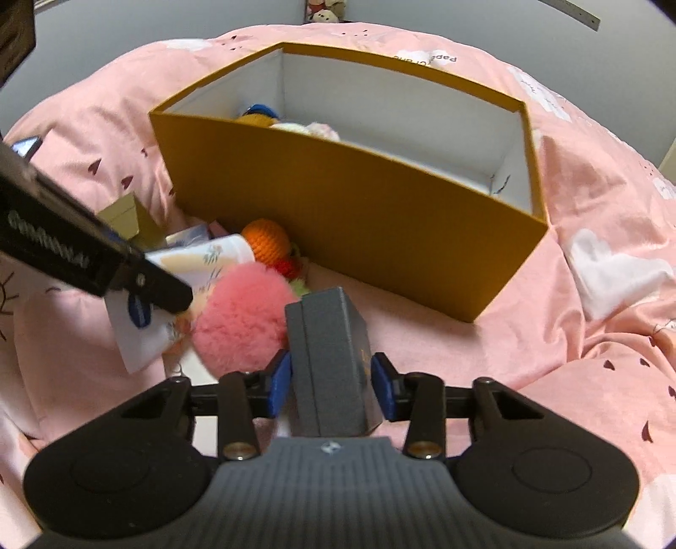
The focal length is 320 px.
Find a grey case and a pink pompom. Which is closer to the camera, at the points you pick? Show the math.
Grey case: at (327, 330), depth ≈ 13.0 cm
Pink pompom: at (240, 328), depth ≈ 16.2 cm
Comparison: 13.0 < 16.2
Closer: grey case
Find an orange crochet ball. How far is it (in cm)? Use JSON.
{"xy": [268, 241], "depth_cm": 21.5}
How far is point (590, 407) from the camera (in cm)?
11.0
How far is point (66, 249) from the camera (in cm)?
8.9
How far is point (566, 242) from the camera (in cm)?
27.1
